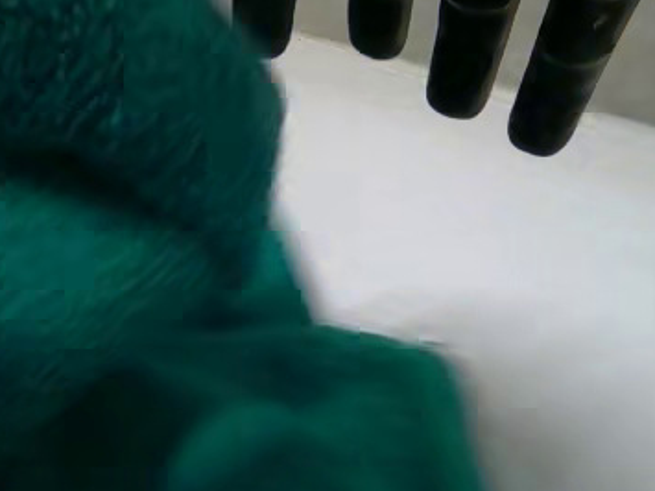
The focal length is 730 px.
Question: How far off is pixel (x=626, y=148) from whoever took this picture, in mm?
Answer: approximately 523 millimeters

Question: is pixel (x=425, y=37) more distant from the lens than pixel (x=452, y=139)
(Y/N)
Answer: Y

Question: How far does pixel (x=294, y=41) lie from the point of view of this shot, in mm?
Answer: approximately 743 millimeters

Question: Calculate the distance from pixel (x=294, y=41) to pixel (x=452, y=139). (Unit: mm)
Answer: approximately 306 millimeters

